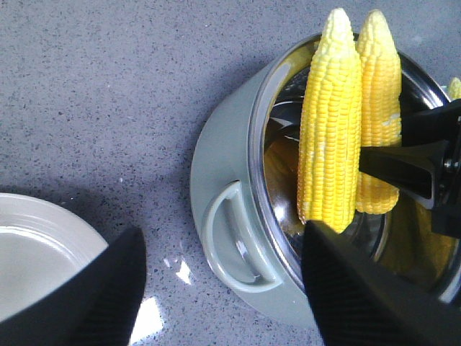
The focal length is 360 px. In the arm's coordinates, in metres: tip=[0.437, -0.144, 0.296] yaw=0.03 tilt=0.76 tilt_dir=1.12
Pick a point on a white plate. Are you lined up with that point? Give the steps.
White plate: at (47, 243)
Where the gripper would land if lowered straight down: (115, 254)
Offset right in the picture: about -0.054 m
Offset up in the picture: about 0.008 m
Picture right, in the arm's axes = (cos(yaw), sin(yaw)) = (cos(0.03), sin(0.03)) = (1.000, 0.030)
Picture up, in the arm's axes = (-sin(yaw), cos(yaw)) = (-0.030, 1.000)
Move = offset right * picture right + offset up * picture up = -0.054 * (1.000, 0.030) + 0.008 * (-0.030, 1.000) = (-0.054, 0.006) m
Target = tip + move = (0.437, -0.144) + (-0.054, 0.006) = (0.383, -0.138) m
Length of the move = sqrt((-0.054)^2 + 0.006^2) = 0.054 m
Lined up (within 0.02 m)? 0.054 >= 0.02, so no
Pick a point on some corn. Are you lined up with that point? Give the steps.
Corn: at (330, 114)
Where the gripper would land if lowered straight down: (115, 254)
Offset right in the picture: about 0.125 m
Offset up in the picture: about 0.098 m
Picture right, in the arm's axes = (cos(yaw), sin(yaw)) = (cos(0.03), sin(0.03)) = (1.000, 0.030)
Picture up, in the arm's axes = (-sin(yaw), cos(yaw)) = (-0.030, 1.000)
Move = offset right * picture right + offset up * picture up = 0.125 * (1.000, 0.030) + 0.098 * (-0.030, 1.000) = (0.122, 0.102) m
Target = tip + move = (0.437, -0.144) + (0.122, 0.102) = (0.559, -0.042) m
Length of the move = sqrt(0.122^2 + 0.102^2) = 0.159 m
Lined up (within 0.02 m)? 0.159 >= 0.02, so no
